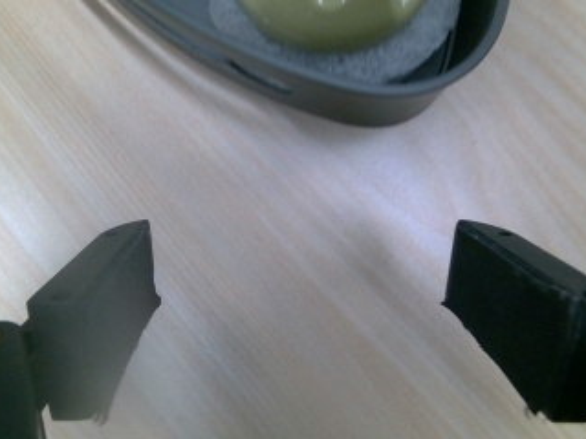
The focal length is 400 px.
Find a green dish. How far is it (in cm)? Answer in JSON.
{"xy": [315, 24], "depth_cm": 11.2}
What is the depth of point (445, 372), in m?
0.146
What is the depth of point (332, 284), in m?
0.149
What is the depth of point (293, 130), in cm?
14.9
